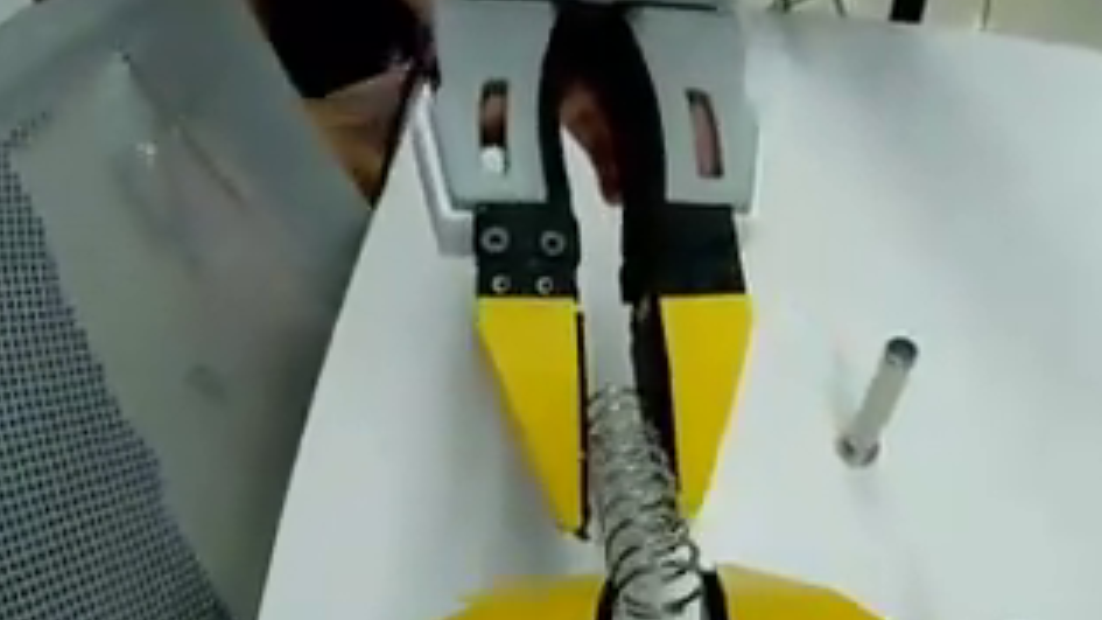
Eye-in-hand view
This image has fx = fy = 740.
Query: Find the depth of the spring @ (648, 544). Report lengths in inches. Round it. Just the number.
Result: 5
